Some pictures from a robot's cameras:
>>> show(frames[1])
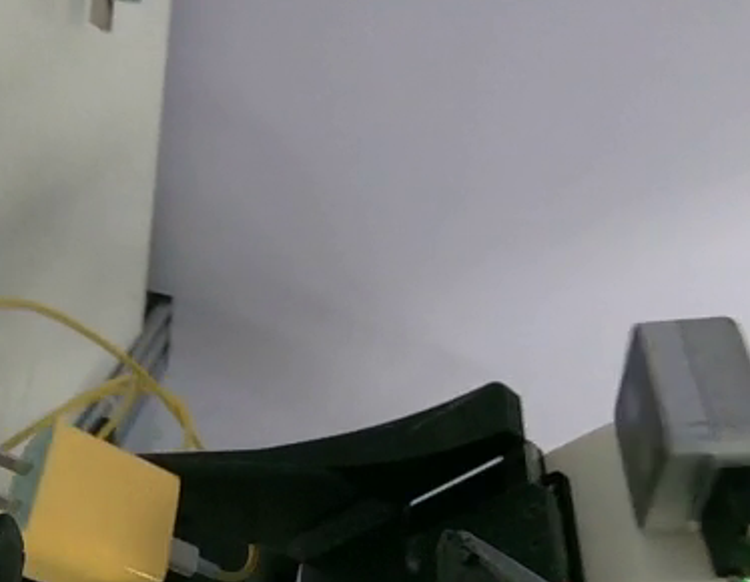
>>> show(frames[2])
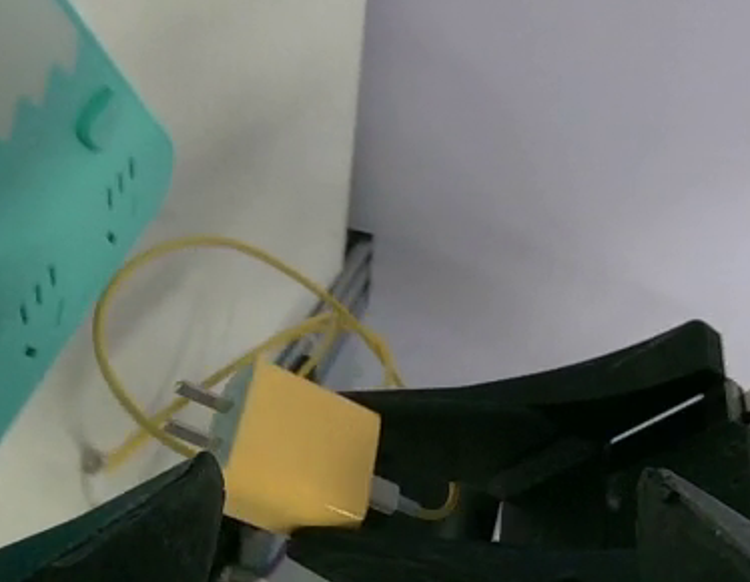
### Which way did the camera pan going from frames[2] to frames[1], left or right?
right

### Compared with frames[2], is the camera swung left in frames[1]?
no

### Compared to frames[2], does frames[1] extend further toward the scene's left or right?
right

